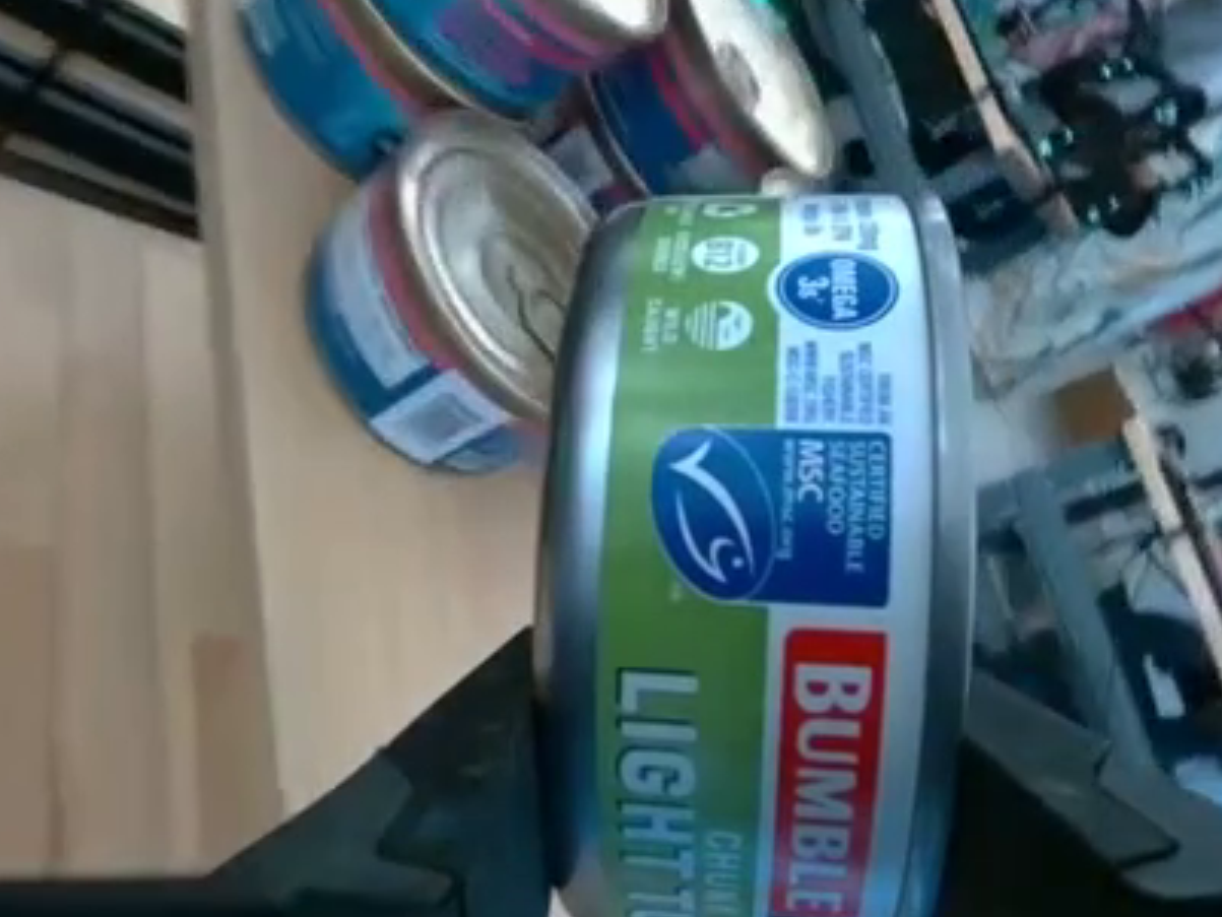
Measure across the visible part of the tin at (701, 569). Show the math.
Actual size: about 3.5 cm
Edge pixels: (540, 559), (971, 587)
Size in the image = sqrt((971 - 540)^2 + (587 - 559)^2) = 432 px
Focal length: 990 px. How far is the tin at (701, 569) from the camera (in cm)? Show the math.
Depth = focal length * actual size / size in the image = 990 * 3.5 / 432 = 8.0 cm
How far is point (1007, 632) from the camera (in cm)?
293.3
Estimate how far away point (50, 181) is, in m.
0.371
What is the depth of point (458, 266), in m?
0.229
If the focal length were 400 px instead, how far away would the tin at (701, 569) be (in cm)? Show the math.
Depth = focal length * actual size / size in the image = 400 * 3.5 / 432 = 3.2 cm
